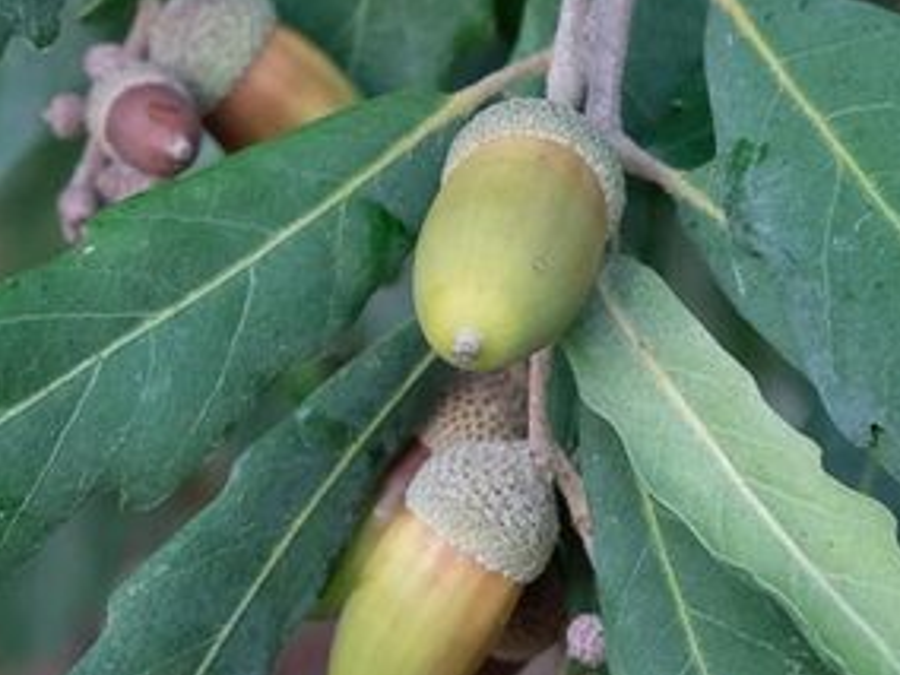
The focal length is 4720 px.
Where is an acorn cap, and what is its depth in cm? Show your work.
Pixel: (543, 131)
Edge pixels: (467, 122), (619, 166)
Size in the image = √((619 - 467)² + (166 - 122)²) = 158 px
Actual size ≈ 1.4 cm
Depth = focal length × actual size / size in the image = 4720 × 1.4 / 158 = 41.8 cm
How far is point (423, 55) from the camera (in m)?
0.459
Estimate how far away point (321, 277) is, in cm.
41.3
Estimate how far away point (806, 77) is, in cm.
41.3
